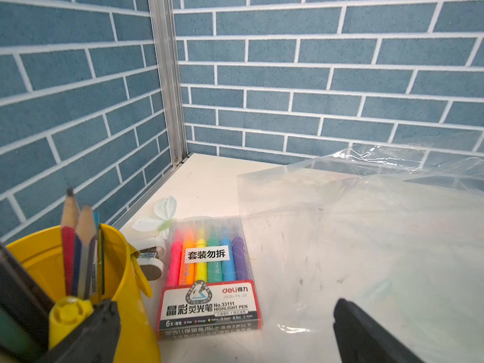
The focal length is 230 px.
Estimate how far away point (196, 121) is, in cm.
49.9
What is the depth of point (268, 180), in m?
0.415
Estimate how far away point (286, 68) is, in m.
0.391
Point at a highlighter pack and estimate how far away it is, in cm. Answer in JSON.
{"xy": [209, 298], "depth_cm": 22.1}
